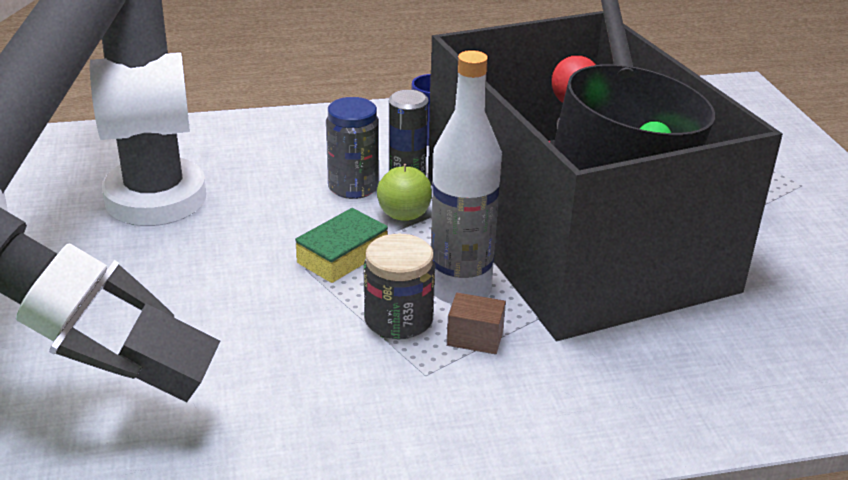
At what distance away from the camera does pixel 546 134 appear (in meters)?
1.485

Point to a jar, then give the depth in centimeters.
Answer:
[399, 286], 111.4 centimeters

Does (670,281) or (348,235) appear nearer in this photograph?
(670,281)

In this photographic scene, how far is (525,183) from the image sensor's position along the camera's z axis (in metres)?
1.159

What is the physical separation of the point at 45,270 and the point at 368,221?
0.444 m

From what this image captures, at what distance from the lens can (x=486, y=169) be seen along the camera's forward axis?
3.670 feet

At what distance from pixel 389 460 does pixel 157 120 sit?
1.783ft

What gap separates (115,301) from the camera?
1.210 metres

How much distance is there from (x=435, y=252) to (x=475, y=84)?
0.710 ft

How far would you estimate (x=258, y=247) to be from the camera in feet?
4.294

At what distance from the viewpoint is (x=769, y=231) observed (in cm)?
136.7

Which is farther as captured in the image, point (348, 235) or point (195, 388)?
point (348, 235)

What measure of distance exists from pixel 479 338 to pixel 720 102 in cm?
40.2

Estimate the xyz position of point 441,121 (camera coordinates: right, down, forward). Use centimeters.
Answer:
(2.3, -15.7, 136.0)

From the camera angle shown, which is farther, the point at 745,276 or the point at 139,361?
the point at 745,276

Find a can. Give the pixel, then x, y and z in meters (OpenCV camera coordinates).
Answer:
[408,130], at (-0.021, -0.147, 1.372)

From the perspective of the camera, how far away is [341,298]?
122.2cm

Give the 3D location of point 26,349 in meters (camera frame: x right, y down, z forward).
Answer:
(-0.440, 0.121, 1.135)

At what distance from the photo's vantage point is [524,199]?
46.06 inches
